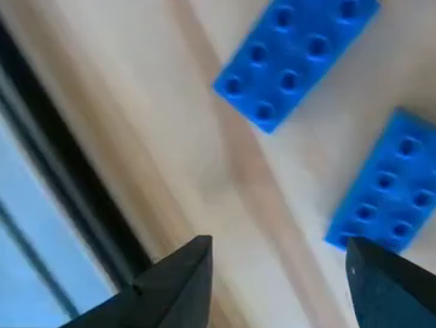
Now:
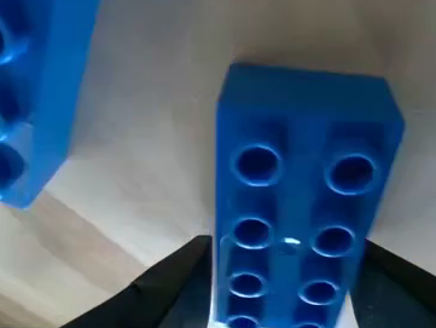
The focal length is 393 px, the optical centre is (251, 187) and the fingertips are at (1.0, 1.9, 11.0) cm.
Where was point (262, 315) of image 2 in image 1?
[361, 234]
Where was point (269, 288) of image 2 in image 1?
[375, 219]
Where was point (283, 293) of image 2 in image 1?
[380, 224]
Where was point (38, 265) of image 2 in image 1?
[215, 185]
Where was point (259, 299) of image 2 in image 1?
[365, 224]
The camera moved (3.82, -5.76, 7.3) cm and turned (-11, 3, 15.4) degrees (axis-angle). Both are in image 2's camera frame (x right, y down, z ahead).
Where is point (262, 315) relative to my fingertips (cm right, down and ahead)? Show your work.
In image 1: (361, 234)
Lens distortion: small
Without the rotation = (361, 234) rotated by (11, -3, -15.4) degrees = (338, 131)
Shift in y = 131 − 315 = -184 px
Pixels from centre = 131 − 187 = -56 px
Depth = (focal length × move down − pixels from centre × move ahead) / shift = (393 × (-5.76) − (-56) × 7.3) / (-184) = (-2263.68 − (-408.8)) / (-184) = -1854.88 / (-184) = 10.1 cm
Right of the camera = (x − centre x) × depth / focal length = (262 − 251) × 10.1 / 393 = 0.3 cm
Down from the camera = (y − centre y) × depth / focal length = (315 − 187) × 10.1 / 393 = 3.3 cm
Offset = (right, down, depth) − fingertips = (0.3, 3.3, 10.1) − (1.0, 1.9, 11.0) = (-0.7, 1.4, -0.9) cm
Between the fingers? maybe
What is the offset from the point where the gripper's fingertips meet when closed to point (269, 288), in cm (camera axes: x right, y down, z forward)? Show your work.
In image 1: (375, 219)
Lens distortion: small
Without the rotation = (375, 219) rotated by (11, -3, -15.4) degrees = (348, 113)
Shift in y = 113 − 288 = -175 px
Pixels from centre = 113 − 187 = -74 px
Depth = (focal length × move down − pixels from centre × move ahead) / shift = (393 × (-5.76) − (-74) × 7.3) / (-175) = (-2263.68 − (-540.2)) / (-175) = -1723.48 / (-175) = 9.8 cm
Right of the camera = (x − centre x) × depth / focal length = (269 − 251) × 9.8 / 393 = 0.4 cm
Down from the camera = (y − centre y) × depth / focal length = (288 − 187) × 9.8 / 393 = 2.5 cm
Offset = (right, down, depth) − fingertips = (0.4, 2.5, 9.8) − (1.0, 1.9, 11.0) = (-0.6, 0.6, -1.2) cm
Between the fingers? yes
